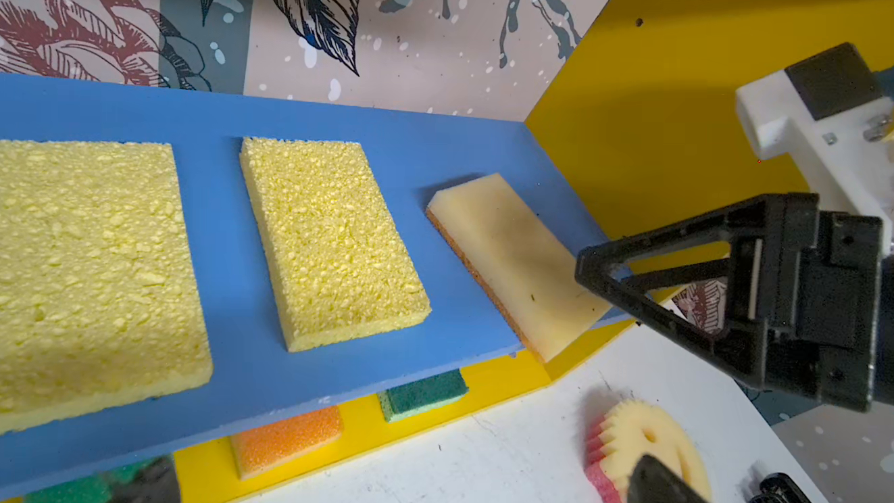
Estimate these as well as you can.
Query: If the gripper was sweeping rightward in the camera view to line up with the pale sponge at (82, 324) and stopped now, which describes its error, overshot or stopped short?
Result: overshot
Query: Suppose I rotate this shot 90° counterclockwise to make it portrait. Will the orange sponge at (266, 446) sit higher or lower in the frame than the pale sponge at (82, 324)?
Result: higher
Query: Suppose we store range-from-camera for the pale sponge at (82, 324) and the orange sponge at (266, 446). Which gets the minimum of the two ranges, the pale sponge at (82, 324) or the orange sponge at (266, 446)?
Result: the pale sponge
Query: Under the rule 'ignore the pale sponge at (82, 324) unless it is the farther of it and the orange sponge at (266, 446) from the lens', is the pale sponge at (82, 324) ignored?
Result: yes
